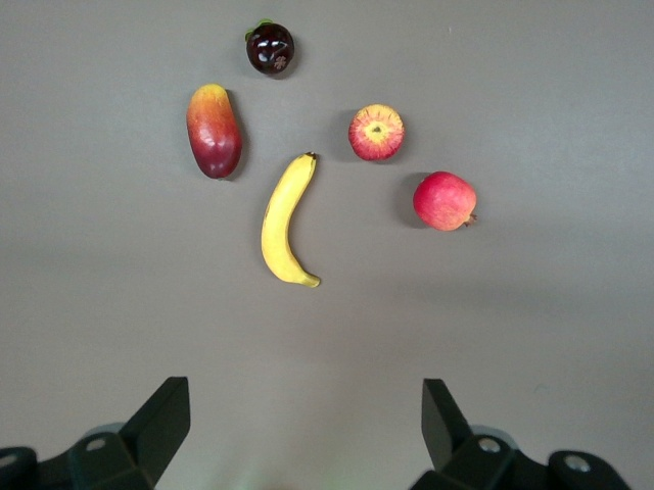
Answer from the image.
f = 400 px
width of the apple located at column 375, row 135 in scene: 68 millimetres
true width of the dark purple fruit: 58 millimetres
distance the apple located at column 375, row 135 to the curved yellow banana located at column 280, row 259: 211 millimetres
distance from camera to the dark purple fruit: 485 millimetres
